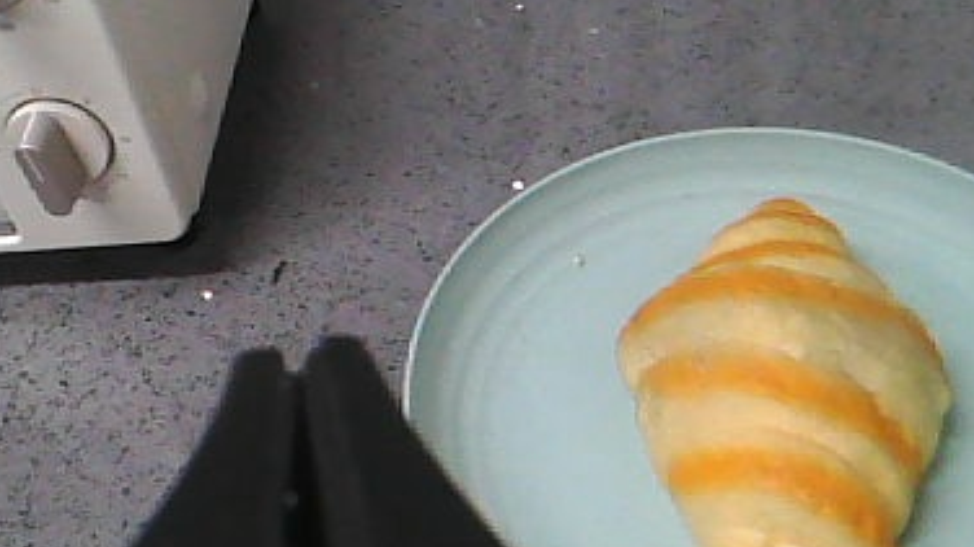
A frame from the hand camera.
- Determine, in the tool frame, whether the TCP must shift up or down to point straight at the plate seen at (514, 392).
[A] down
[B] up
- A
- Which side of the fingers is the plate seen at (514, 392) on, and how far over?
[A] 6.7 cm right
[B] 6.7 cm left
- A
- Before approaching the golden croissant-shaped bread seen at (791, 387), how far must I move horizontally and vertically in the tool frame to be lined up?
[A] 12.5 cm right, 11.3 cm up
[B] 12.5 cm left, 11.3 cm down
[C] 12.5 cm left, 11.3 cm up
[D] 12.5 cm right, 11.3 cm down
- D
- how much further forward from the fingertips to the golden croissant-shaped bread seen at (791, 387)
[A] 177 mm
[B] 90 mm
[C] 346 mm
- A
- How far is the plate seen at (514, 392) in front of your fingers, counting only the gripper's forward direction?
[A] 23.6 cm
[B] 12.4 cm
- A
